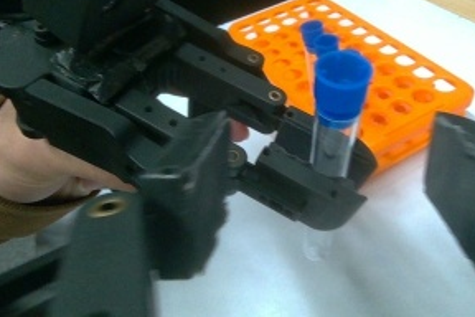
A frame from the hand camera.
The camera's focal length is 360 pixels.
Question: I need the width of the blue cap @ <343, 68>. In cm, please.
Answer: 1.4

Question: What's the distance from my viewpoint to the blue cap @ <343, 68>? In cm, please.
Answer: 10.3

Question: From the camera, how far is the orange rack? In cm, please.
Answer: 28.3

